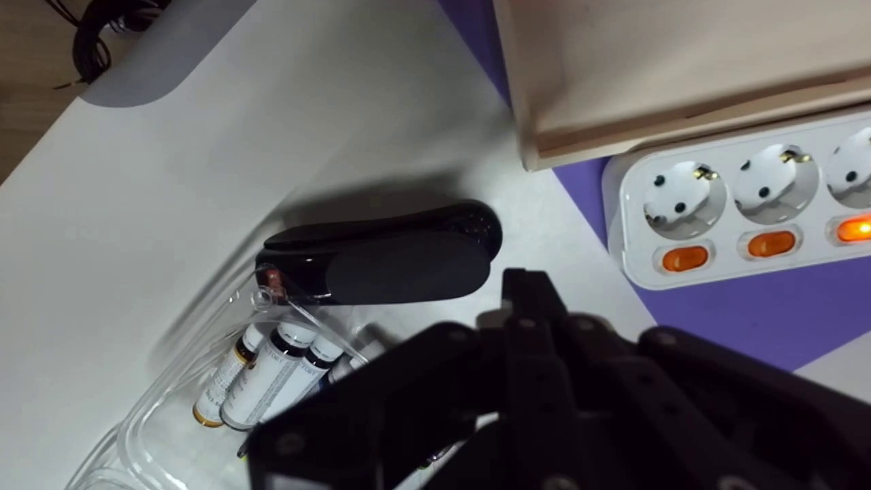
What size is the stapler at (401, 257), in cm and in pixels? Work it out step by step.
True span ≈ 13.6 cm
Edge pixels: (257, 281), (501, 242)
Span in the image = sqrt((501 - 257)^2 + (281 - 242)^2) = 247 px
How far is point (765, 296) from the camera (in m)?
0.297
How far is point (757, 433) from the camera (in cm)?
10.3
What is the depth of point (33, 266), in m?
0.316
